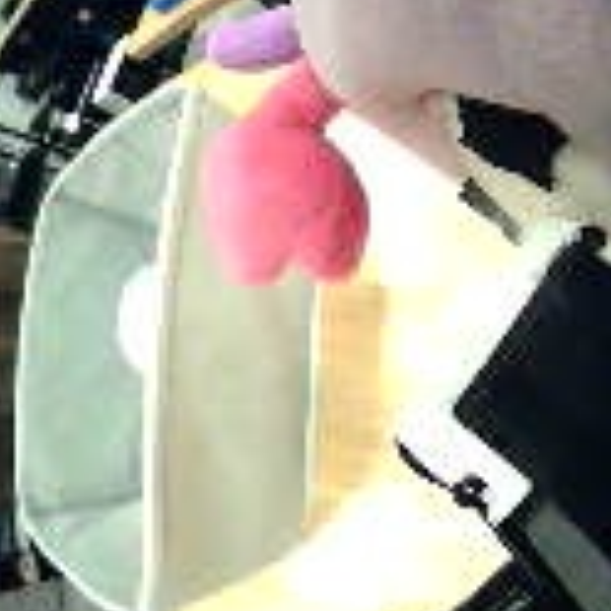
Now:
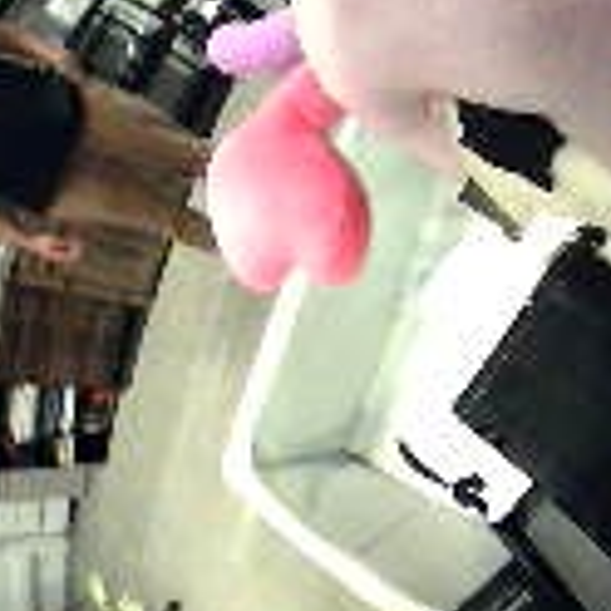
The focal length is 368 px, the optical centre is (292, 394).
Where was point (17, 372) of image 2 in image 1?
out of view
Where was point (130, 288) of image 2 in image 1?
hidden
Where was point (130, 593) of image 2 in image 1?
out of view
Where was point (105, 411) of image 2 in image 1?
hidden
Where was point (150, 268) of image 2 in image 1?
hidden
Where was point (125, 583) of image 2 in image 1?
out of view
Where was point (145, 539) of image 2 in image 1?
out of view
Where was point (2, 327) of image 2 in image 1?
out of view
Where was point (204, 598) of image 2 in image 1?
out of view
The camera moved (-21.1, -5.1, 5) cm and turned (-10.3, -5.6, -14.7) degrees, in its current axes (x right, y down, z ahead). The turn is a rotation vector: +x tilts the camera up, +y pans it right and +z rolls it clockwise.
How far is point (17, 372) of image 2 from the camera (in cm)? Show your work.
Same point in image 1: out of view, so can't triangulate
Depth ~ 170.8 cm
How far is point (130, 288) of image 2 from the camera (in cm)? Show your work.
Same point in image 1: hidden, so can't triangulate
Depth ~ 198.9 cm
